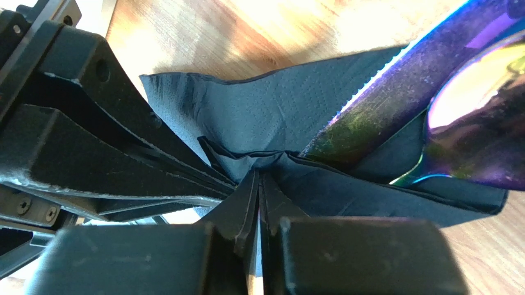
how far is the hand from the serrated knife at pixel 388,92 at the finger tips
It's 8.4cm.
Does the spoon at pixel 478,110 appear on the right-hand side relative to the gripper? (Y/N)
Y
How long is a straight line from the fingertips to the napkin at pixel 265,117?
Something like 4.0cm.
